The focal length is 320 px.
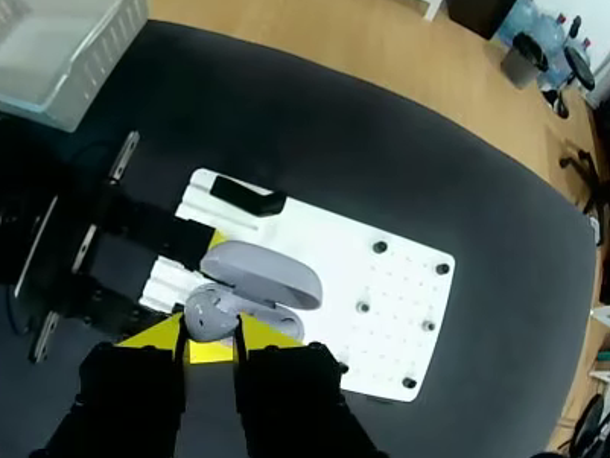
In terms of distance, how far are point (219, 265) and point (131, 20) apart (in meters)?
0.39

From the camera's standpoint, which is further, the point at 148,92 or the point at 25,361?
the point at 148,92

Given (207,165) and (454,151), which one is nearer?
(207,165)

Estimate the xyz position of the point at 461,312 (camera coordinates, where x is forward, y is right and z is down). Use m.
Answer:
(0.331, 0.184, 0.096)

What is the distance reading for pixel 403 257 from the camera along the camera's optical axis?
12.80 inches

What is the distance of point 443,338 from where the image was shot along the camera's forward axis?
32.1 centimetres

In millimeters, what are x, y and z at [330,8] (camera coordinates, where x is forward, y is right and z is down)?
(1386, 202, -1115)

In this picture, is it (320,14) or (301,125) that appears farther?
(320,14)

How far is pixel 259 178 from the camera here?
12.59 inches

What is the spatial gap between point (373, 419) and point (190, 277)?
23.8cm

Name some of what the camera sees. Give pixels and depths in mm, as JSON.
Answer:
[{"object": "case", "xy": [266, 271], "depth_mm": 117}]

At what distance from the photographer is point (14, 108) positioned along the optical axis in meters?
0.23

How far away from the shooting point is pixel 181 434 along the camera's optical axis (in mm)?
251

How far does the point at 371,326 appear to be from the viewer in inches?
11.95

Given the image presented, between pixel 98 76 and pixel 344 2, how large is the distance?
62.75 inches

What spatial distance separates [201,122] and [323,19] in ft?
4.58

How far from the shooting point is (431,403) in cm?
30.3

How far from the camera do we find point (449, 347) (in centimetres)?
32.0
